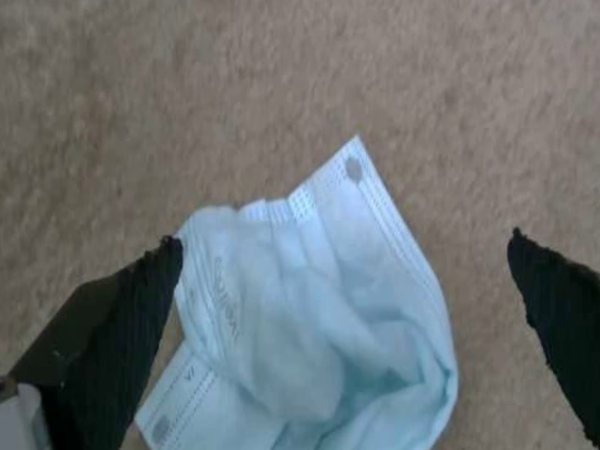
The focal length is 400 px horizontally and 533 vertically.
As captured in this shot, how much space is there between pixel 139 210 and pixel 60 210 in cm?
2.7

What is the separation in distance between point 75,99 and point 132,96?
0.068 ft

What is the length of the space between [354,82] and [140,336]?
0.112 m

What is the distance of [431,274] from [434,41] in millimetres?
79

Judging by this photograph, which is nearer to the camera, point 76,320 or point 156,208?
point 76,320

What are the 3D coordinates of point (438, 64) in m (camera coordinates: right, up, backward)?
(0.059, 0.051, -0.170)

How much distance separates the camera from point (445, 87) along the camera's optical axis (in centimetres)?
16.8

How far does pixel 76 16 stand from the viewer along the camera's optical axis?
162mm

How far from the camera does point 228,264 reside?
13.4 cm

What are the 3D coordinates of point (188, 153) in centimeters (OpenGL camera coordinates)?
(-4.2, 2.0, -15.4)

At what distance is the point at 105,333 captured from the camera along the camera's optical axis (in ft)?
0.263

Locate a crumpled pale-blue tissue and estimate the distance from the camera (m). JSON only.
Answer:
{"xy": [306, 353], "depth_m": 0.126}

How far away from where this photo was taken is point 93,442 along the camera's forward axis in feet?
0.242

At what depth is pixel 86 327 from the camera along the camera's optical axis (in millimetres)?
78

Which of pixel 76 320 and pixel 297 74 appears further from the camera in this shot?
pixel 297 74

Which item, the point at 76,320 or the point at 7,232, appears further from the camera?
the point at 7,232

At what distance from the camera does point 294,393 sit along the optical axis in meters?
0.124

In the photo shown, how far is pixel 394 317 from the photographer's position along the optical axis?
0.429 feet
